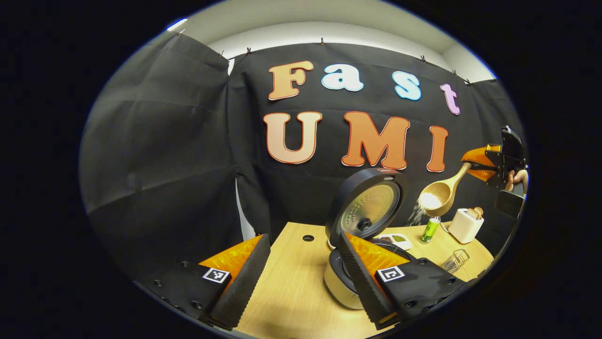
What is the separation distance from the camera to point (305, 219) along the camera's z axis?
0.92 metres

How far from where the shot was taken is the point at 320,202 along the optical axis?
2.783 ft

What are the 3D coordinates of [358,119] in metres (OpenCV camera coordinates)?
(0.296, -0.303, 0.684)

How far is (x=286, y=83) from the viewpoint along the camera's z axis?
757mm

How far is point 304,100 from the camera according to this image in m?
0.75

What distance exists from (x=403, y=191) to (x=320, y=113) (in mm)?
597

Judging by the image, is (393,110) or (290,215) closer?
(393,110)

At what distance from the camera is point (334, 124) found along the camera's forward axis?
72.5 centimetres

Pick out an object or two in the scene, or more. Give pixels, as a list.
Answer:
- wire chopstick holder [455,260]
- white toaster [465,225]
- green bottle [429,230]
- wooden spoon [439,195]
- table [291,287]
- rice cooker [339,285]

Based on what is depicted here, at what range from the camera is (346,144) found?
72.8 cm

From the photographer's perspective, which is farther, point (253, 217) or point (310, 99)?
point (253, 217)

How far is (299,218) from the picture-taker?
36.90 inches

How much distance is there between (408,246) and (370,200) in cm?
47.4

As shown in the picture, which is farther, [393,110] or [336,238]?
[393,110]

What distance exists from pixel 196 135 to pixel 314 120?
635mm

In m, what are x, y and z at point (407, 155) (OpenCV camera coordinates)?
(0.575, -0.101, 0.661)

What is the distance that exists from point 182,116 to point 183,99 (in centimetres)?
11.0

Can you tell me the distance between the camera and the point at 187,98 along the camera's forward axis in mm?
525
